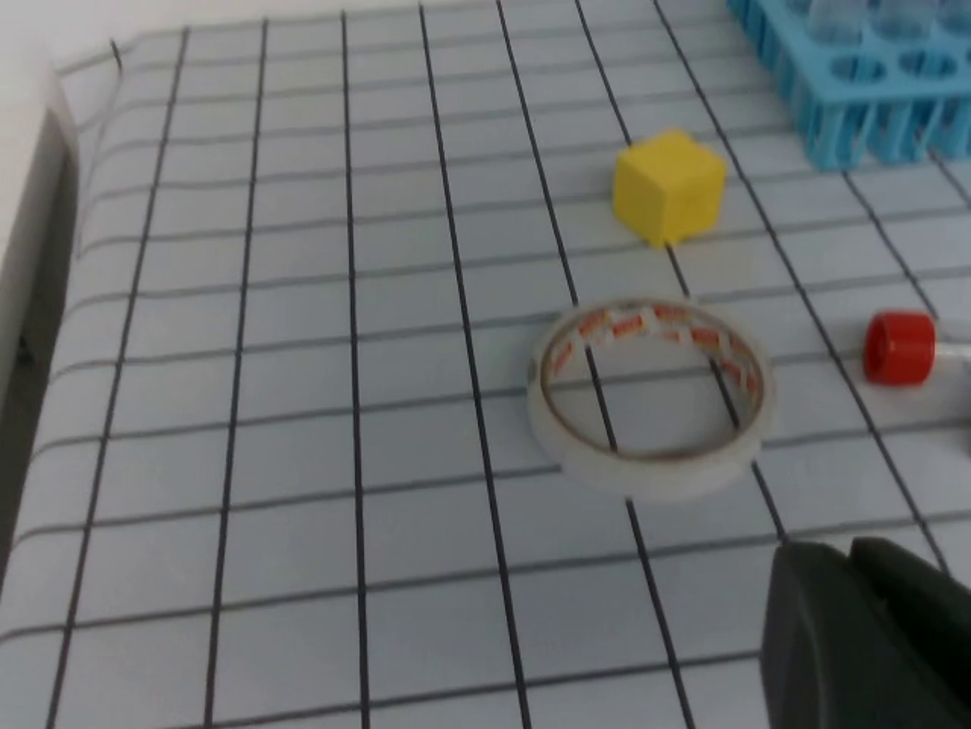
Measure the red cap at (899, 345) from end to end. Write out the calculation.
Physical span ≈ 2.9 cm
Endpoints: (899, 312), (899, 385)
Apparent span = 385 − 312 = 73 px
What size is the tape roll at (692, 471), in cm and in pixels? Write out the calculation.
Physical span ≈ 9.3 cm
Endpoints: (528, 387), (773, 411)
Apparent span = √((773 − 528)² + (411 − 387)²) = 246 px
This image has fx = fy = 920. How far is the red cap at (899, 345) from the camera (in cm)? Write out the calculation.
Depth = focal length × physical span / apparent span = 920 × 2.9 / 73 = 36.5 cm
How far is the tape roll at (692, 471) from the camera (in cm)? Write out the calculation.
Depth = focal length × physical span / apparent span = 920 × 9.3 / 246 = 34.8 cm
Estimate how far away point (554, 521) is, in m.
0.341
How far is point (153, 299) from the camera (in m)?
0.435
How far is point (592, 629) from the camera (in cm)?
31.1
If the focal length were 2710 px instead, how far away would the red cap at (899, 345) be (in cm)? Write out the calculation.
Depth = focal length × physical span / apparent span = 2710 × 2.9 / 73 = 107.7 cm
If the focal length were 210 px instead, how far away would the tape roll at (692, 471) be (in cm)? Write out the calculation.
Depth = focal length × physical span / apparent span = 210 × 9.3 / 246 = 7.9 cm
